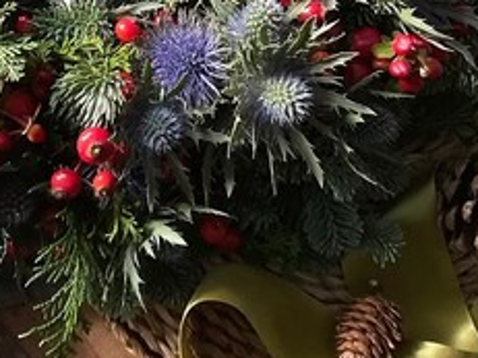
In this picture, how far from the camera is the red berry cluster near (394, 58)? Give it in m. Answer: About 0.960 m.
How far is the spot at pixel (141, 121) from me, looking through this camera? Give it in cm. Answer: About 95.2 cm.
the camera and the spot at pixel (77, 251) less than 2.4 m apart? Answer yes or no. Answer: Yes.
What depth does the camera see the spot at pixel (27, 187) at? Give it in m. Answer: About 0.997 m.
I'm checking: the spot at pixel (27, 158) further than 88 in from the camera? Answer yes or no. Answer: No.
